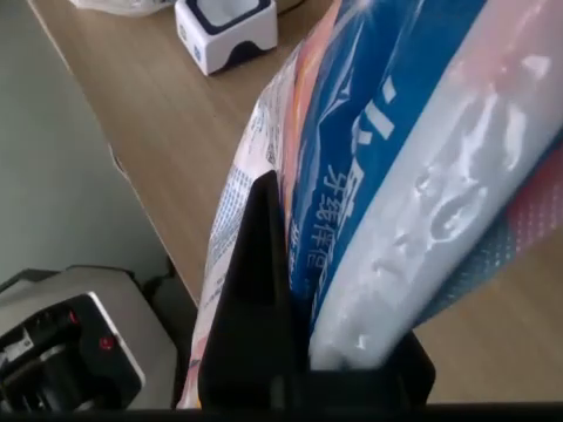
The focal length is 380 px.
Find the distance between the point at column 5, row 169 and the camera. 48.5 in
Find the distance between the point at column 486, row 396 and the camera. 13.6 in
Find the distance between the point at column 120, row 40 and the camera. 21.3 in
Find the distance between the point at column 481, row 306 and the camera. 15.2 in
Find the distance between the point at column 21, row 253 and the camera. 43.6 in
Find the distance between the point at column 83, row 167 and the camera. 49.1 in
